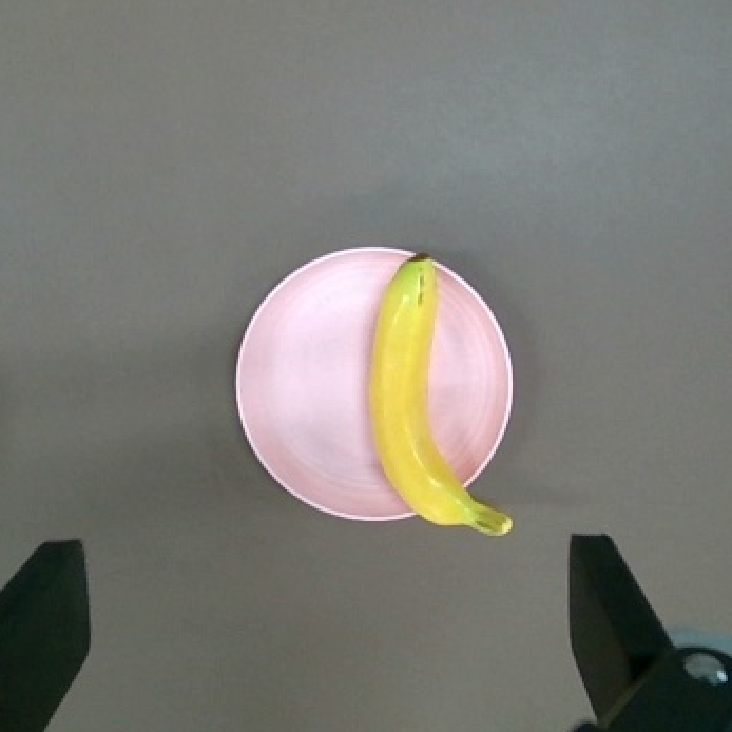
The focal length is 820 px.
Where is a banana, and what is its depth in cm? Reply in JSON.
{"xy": [416, 471], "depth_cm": 56.3}
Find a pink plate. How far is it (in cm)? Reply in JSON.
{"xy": [304, 355], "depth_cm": 60.2}
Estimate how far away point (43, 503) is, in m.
0.62
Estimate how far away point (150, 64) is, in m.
0.60
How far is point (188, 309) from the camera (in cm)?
60.9
